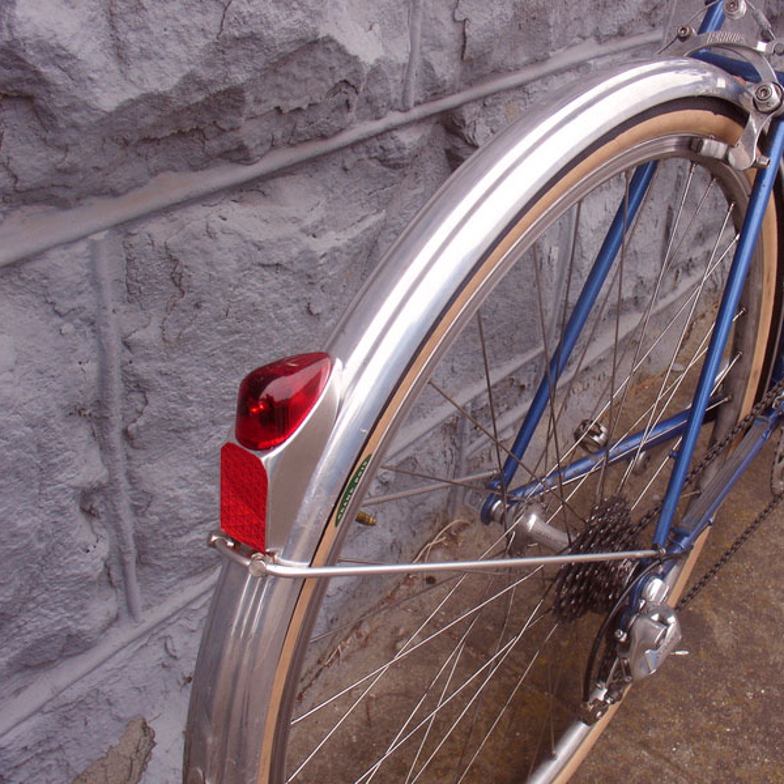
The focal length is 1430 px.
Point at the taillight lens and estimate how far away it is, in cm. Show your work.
Position in the image: (243, 497)
Edge pixels: (235, 444), (250, 546)
Span in the image = √((250 - 235)² + (546 - 444)²) = 103 px
Real span ≈ 5.1 cm
Distance = focal length · real span / span in the image = 1430 · 5.1 / 103 = 70.8 cm
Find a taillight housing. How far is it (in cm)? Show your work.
Position in the image: (258, 457)
Edge pixels: (245, 544), (302, 356)
Span in the image = √((302 - 245)² + (544 - 356)²) = 196 px
Real span ≈ 9.6 cm
Distance = focal length · real span / span in the image = 1430 · 9.6 / 196 = 70.0 cm
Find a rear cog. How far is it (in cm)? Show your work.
Position in the image: (601, 572)
Edge pixels: (570, 622), (625, 501)
Span in the image = √((625 - 570)² + (622 - 501)²) = 133 px
Real span ≈ 9.2 cm
Distance = focal length · real span / span in the image = 1430 · 9.2 / 133 = 98.9 cm
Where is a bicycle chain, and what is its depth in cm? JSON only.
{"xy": [718, 448], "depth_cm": 112.0}
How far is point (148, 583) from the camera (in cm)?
95.2
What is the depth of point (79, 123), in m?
0.768
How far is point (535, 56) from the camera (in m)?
1.076
